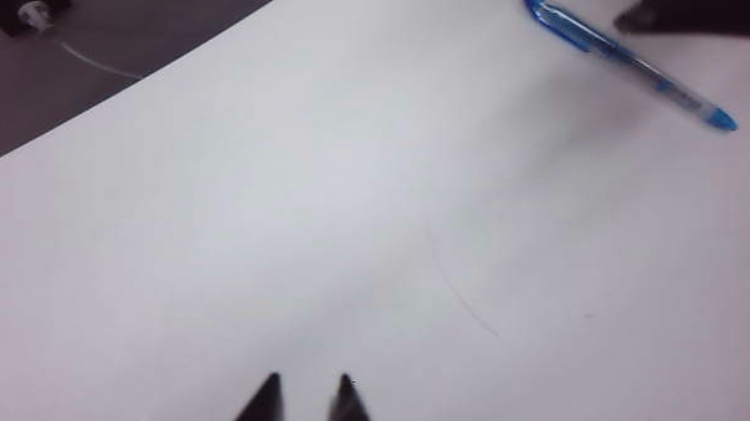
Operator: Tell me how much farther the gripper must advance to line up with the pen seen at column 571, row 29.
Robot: approximately 294 mm
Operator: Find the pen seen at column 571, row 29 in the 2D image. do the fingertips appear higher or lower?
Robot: lower
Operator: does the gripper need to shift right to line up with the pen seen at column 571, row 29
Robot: yes
